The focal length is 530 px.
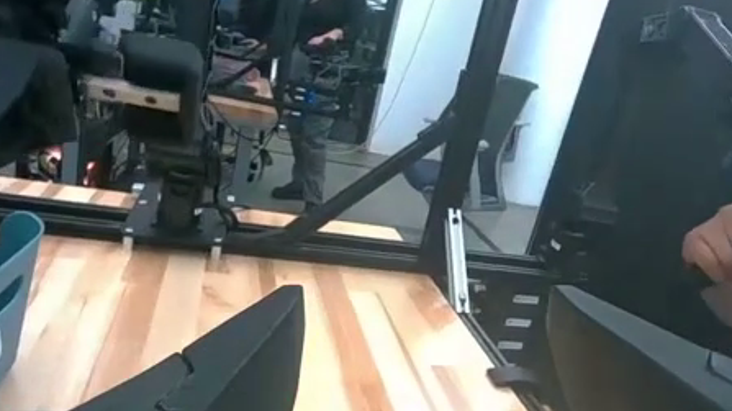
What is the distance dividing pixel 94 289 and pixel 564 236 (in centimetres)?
67.4

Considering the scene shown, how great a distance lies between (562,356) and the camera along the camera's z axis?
9.6 centimetres

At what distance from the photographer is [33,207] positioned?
69.4 centimetres

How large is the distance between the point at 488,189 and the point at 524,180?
0.94m

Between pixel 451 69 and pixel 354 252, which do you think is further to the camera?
pixel 451 69

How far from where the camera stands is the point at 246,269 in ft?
2.24

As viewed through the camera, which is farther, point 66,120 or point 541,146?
point 541,146

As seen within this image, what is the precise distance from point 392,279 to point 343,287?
8.7 centimetres

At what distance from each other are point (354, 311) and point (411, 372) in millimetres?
123

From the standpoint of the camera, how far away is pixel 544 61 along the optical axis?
11.763ft

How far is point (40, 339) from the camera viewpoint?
0.47m

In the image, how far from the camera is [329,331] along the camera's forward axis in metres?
0.58

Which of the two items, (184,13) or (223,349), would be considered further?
(184,13)

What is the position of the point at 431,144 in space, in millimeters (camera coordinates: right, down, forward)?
(91, -83, 733)

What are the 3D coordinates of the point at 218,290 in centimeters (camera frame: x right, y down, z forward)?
(-17.1, 9.9, 61.7)

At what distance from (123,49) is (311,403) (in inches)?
12.93

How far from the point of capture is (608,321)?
85 mm

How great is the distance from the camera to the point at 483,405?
510mm

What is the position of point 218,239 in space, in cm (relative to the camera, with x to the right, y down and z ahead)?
(-19.2, 4.5, 69.6)

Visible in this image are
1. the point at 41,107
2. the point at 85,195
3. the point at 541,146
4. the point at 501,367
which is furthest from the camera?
the point at 541,146

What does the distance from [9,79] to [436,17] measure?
3.95m

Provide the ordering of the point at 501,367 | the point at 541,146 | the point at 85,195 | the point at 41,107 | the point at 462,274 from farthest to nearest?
the point at 541,146
the point at 85,195
the point at 462,274
the point at 501,367
the point at 41,107

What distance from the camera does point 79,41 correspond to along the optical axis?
0.26 m
